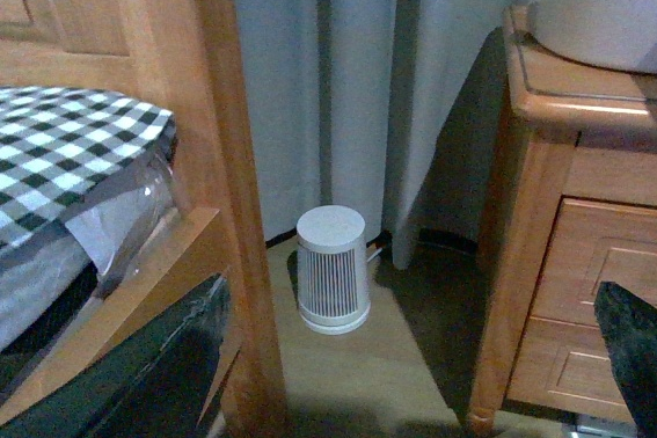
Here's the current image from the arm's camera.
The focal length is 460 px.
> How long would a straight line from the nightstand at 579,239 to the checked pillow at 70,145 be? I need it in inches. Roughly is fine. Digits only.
16
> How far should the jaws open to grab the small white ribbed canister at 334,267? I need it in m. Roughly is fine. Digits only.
0.12
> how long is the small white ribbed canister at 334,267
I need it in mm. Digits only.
222
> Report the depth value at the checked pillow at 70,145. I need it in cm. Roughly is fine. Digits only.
29
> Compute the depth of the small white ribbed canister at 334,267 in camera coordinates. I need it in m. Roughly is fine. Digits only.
0.75
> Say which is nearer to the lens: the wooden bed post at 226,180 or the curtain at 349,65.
wooden bed post
